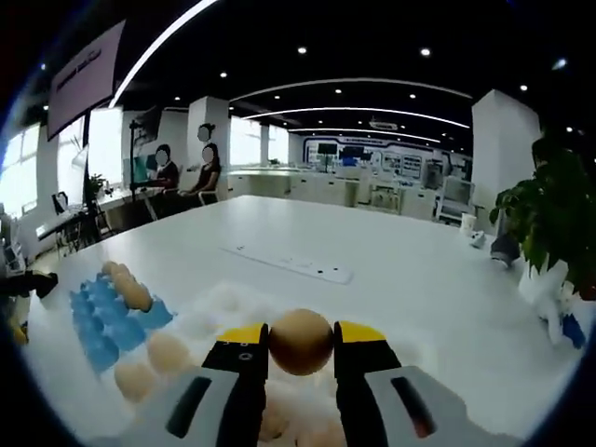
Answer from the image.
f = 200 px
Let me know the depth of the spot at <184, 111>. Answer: 384 centimetres
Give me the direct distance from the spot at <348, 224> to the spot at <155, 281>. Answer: 59 centimetres
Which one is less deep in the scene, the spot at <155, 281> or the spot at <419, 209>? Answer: the spot at <155, 281>
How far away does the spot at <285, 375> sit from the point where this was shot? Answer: 14 centimetres
